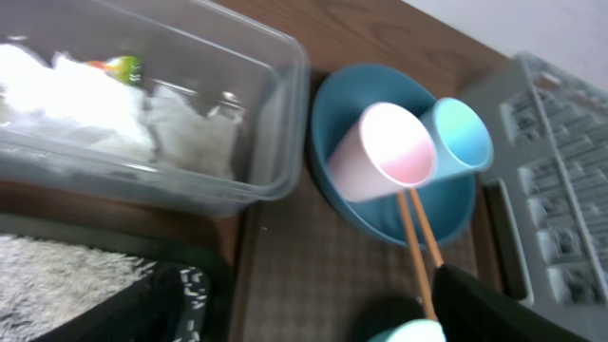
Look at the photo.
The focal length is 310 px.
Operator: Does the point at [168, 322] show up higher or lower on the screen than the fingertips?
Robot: lower
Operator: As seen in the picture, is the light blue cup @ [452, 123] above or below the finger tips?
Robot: above
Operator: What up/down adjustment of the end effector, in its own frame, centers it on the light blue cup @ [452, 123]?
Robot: 2.5 centimeters down
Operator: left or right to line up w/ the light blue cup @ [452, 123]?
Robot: right
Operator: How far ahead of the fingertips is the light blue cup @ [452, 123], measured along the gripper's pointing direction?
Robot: 24.6 centimeters
